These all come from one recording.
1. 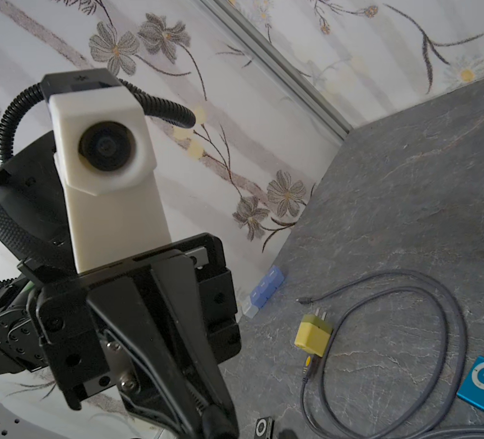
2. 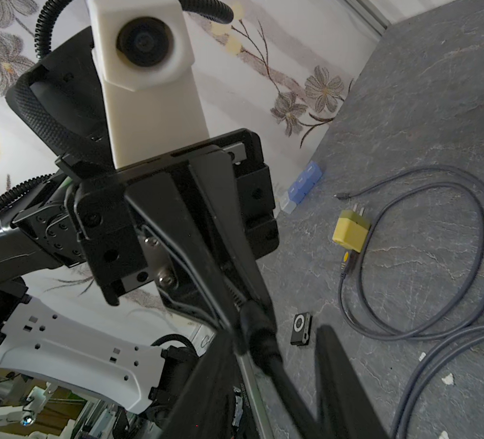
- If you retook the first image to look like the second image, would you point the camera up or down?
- Down.
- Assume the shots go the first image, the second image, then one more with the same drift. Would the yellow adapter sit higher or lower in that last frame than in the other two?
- Higher.
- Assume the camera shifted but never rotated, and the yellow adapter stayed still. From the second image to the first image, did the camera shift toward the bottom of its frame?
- No.
